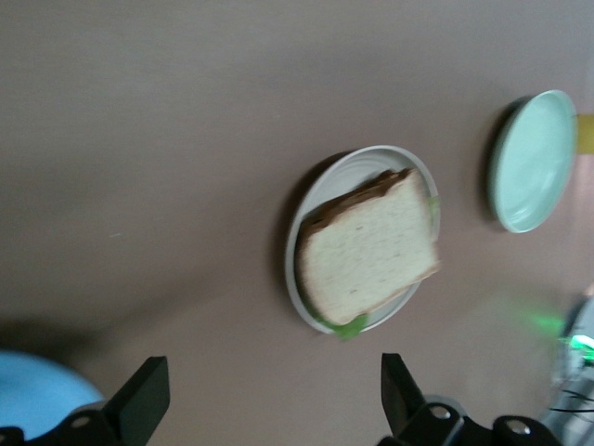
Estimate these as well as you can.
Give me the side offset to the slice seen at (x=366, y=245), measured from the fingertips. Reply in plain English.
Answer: The arm's lateral step to align the jaws with the slice seen at (x=366, y=245) is 7.7 centimetres to the right.
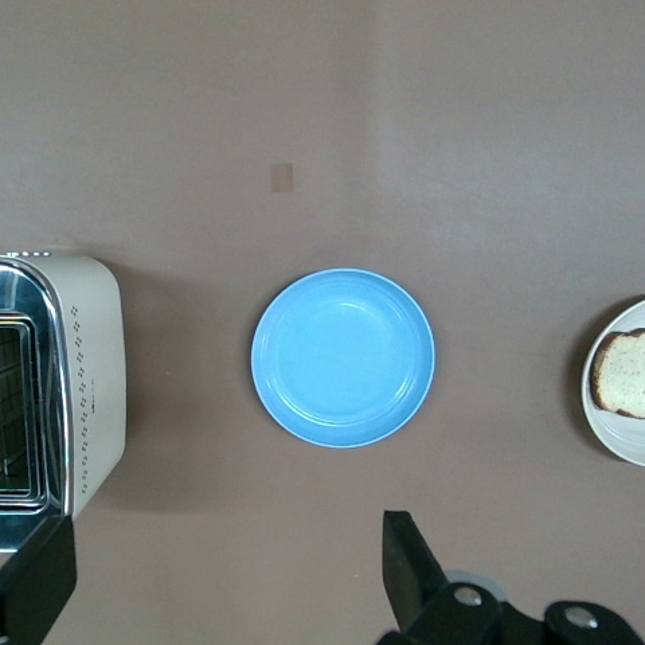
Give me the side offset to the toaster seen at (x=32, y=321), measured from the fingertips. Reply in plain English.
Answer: The arm's lateral step to align the jaws with the toaster seen at (x=32, y=321) is 16.9 centimetres to the left.
